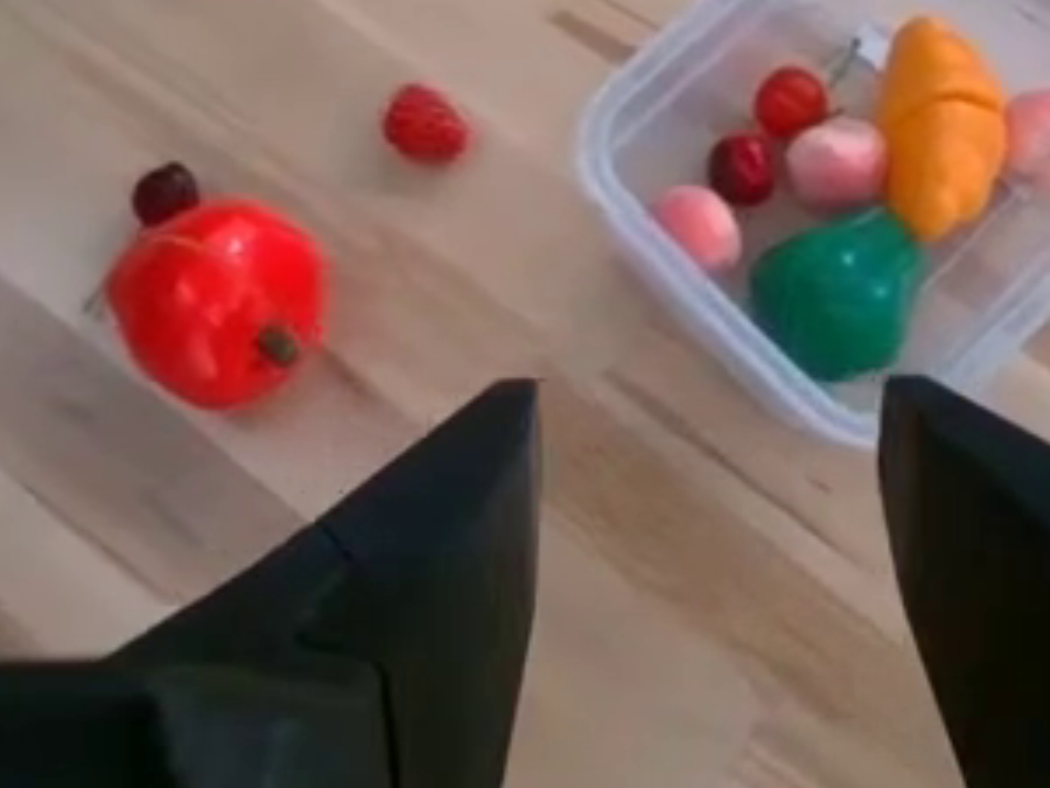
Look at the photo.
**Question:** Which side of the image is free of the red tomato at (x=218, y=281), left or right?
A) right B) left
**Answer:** A

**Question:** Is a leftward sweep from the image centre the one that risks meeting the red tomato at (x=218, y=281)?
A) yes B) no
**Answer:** A

